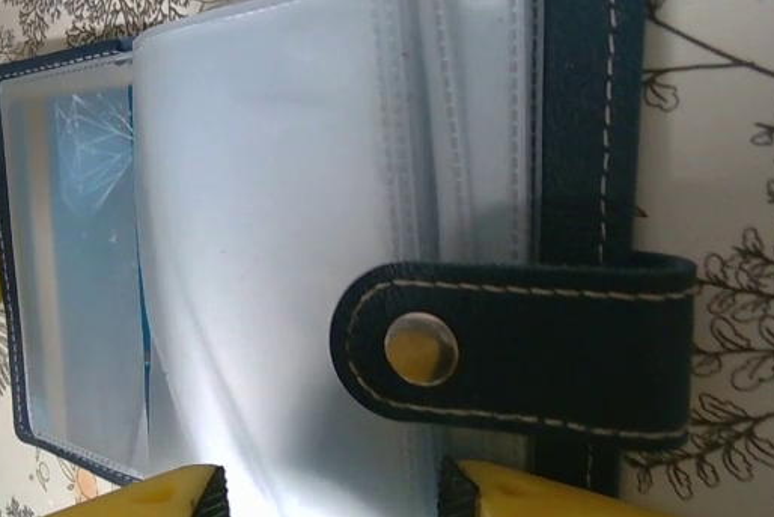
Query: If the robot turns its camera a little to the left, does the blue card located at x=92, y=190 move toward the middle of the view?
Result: Yes
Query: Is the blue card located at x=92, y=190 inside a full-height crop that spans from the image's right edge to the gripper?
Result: No
